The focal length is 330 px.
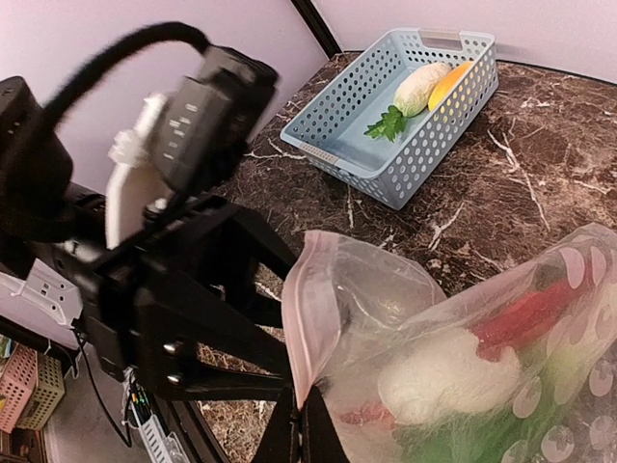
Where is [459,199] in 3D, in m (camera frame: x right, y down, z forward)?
(0.188, -0.039, 0.356)

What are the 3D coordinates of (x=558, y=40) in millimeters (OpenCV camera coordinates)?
(391, -288, 331)

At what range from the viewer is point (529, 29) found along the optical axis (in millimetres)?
357

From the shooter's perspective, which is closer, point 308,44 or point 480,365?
point 480,365

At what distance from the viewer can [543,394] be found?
7.42 inches

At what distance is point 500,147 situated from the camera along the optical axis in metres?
0.357

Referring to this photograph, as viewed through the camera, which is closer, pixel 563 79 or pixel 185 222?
pixel 185 222

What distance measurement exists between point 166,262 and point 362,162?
391 millimetres

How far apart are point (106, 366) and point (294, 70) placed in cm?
76.7

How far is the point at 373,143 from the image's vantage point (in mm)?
476

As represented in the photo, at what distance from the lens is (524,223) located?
0.969 ft

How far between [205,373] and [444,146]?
375 millimetres

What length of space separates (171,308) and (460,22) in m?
0.609

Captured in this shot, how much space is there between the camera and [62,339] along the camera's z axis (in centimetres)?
62.3

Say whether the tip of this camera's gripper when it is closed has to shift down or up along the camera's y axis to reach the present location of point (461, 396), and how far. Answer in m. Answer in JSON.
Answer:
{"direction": "down", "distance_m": 0.066}

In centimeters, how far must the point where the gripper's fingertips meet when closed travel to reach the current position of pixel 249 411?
31.0

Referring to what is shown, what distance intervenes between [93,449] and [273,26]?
97.1 cm

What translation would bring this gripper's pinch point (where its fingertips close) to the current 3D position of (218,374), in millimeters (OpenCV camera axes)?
(-36, 10, 39)

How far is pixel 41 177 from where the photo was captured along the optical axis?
0.122 metres

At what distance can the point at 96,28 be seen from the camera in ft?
1.498

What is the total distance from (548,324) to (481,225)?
0.142 m

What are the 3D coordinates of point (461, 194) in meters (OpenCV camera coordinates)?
(0.191, -0.045, 0.358)

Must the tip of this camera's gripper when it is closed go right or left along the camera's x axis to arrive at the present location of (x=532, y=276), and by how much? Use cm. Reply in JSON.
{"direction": "right", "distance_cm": 19.9}

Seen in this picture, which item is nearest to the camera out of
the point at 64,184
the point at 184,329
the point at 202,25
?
the point at 184,329

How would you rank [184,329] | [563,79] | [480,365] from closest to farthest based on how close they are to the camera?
[184,329] → [480,365] → [563,79]

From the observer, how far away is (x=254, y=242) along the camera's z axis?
163mm

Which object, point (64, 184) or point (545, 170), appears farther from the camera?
point (545, 170)
